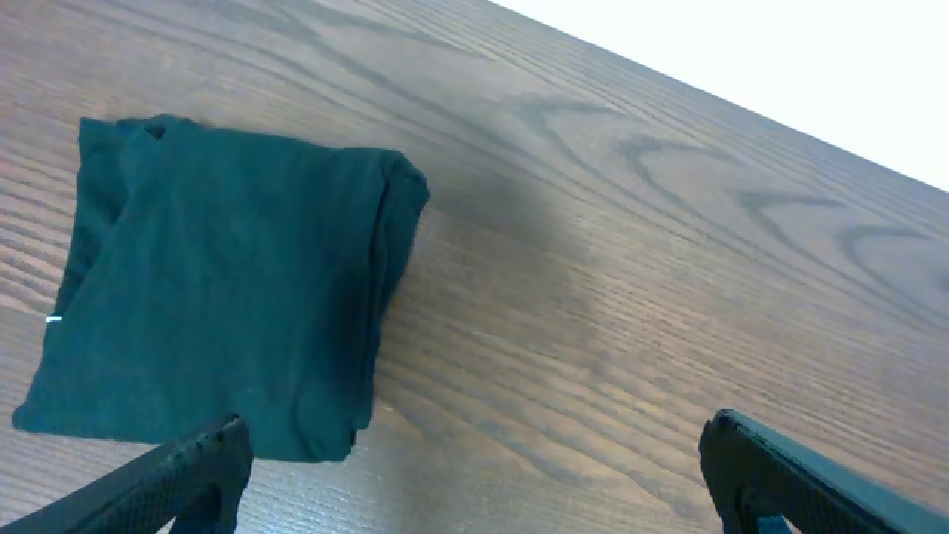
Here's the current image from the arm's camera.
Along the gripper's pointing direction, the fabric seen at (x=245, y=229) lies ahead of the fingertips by 17.9 centimeters.
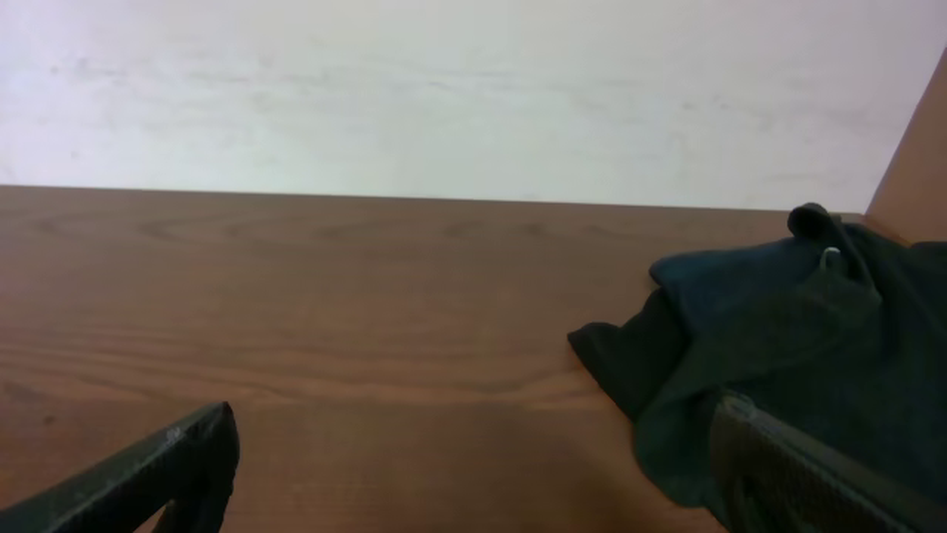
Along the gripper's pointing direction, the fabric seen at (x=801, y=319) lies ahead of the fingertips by 18.8 centimeters.
